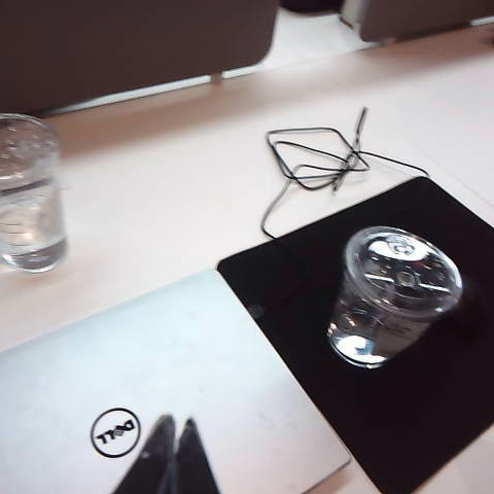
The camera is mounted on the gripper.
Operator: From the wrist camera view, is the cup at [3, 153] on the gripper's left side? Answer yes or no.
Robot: Yes.
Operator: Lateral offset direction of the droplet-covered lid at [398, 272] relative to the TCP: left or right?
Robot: Right.
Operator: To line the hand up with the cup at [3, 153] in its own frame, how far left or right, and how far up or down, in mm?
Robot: 186 millimeters to the left; 47 millimeters down.
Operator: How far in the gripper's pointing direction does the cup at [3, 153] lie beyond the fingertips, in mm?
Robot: Around 331 millimeters.
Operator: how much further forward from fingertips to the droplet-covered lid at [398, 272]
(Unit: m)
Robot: Around 0.271 meters.
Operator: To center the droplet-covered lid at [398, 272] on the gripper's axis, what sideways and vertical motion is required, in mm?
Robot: 153 millimeters to the right; 129 millimeters down.
